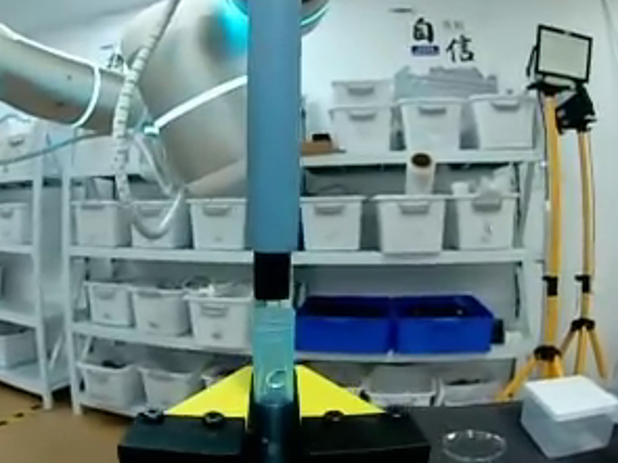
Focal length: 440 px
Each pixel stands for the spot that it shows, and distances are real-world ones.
* **Distance (the point at (158, 325), the point at (503, 256)):** 1.59 metres
* **greater camera distance (the point at (57, 269), the point at (158, 325)):** the point at (57, 269)
* **true distance the point at (382, 179) to the point at (93, 156):** 1.52 metres
* **the point at (57, 269) to the point at (133, 168) straight line:** 1.01 metres
* **the point at (616, 51) depth from viewpoint:** 2.08 metres
* **the point at (503, 256) distance from viewpoint:** 1.72 metres
* **the point at (133, 168) z-depth:** 2.07 metres
